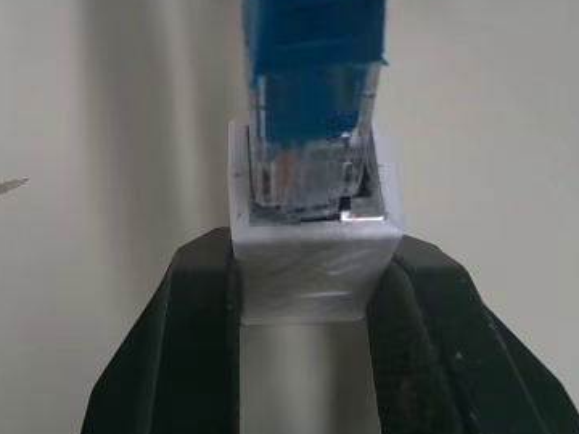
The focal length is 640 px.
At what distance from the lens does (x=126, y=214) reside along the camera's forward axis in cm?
11.2

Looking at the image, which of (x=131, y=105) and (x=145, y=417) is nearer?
(x=145, y=417)

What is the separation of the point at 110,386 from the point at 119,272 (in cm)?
4.3

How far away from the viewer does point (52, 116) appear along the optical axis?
121 millimetres

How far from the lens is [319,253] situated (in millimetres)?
79

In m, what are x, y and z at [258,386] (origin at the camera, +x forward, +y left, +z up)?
(0.096, 0.005, -0.025)

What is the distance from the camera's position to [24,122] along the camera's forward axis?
12.0 cm

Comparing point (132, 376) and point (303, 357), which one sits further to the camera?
point (303, 357)

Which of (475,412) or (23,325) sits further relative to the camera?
(23,325)

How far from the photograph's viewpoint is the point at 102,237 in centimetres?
10.9

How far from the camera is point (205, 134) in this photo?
0.398 ft

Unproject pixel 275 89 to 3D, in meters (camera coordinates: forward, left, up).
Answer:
(0.061, 0.001, 0.012)

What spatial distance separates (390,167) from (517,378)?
0.028 metres

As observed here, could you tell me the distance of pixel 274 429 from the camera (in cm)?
9.4

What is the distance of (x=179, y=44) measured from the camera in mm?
132

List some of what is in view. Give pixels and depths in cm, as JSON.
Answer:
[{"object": "white coupler", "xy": [314, 245], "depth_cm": 7.8}]
